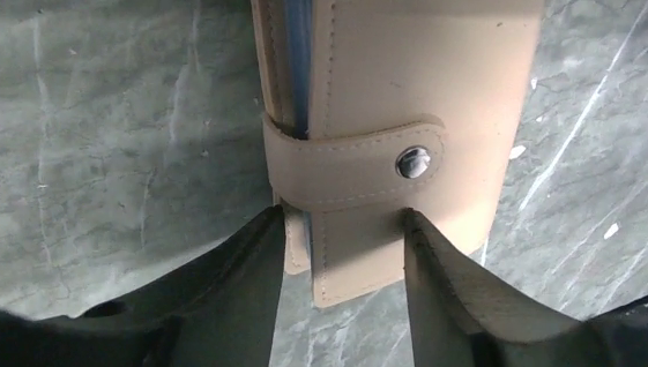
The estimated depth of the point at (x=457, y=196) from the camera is 15.0 centimeters.
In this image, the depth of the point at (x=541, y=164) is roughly 20.0 centimeters.
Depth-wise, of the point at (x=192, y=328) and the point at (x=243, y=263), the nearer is the point at (x=192, y=328).
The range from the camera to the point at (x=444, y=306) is 7.8 centimeters.
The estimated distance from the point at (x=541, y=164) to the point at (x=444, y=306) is 14.3 centimeters.
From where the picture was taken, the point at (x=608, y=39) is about 17.8 centimeters away.
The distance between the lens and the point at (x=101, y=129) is 12.4 centimeters.
